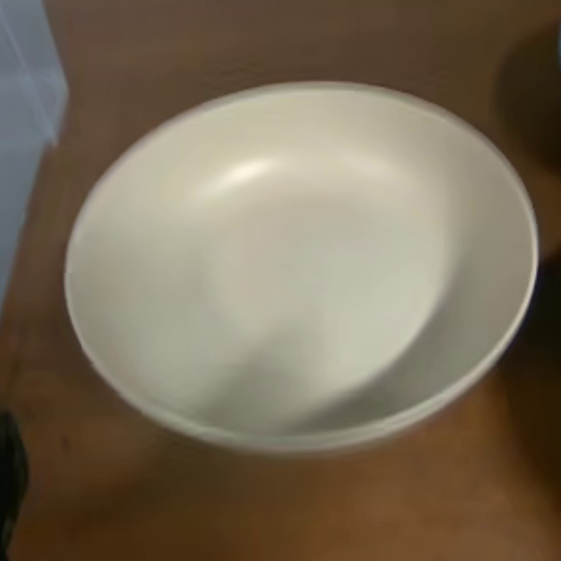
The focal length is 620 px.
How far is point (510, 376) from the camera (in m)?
0.27
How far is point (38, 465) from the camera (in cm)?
25.4
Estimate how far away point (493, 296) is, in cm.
26.0
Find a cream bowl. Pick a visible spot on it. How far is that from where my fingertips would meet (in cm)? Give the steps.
Where the fingertips would meet: pixel (317, 443), depth ≈ 9.5 cm
Cream bowl: pixel (302, 260), depth ≈ 31.7 cm
Forward = object depth − fingertip depth = 31.7 − 9.5 = 22.2 cm
Right of the fingertips ≈ -0.8 cm
Down from the fingertips ≈ -1.3 cm
Distance = √(forward² + right² + down²) = √(22.2² + (-0.8)² + (-1.3)²) = 22.3 cm
